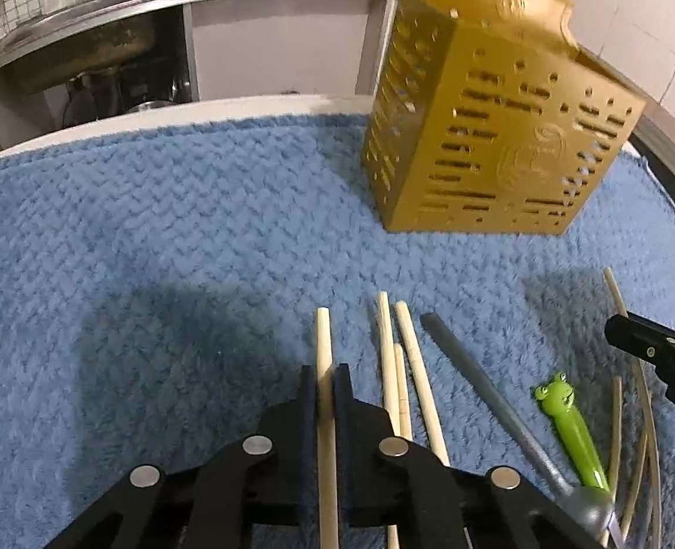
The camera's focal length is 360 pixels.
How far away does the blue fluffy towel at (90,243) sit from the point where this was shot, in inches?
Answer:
7.0
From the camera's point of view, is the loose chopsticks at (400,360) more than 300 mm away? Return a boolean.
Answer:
false
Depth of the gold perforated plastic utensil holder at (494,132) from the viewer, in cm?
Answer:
16.1
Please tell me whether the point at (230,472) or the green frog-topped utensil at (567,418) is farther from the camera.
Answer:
green frog-topped utensil at (567,418)
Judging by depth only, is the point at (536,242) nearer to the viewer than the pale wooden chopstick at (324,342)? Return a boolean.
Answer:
false
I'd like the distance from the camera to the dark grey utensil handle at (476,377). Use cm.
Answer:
16.4
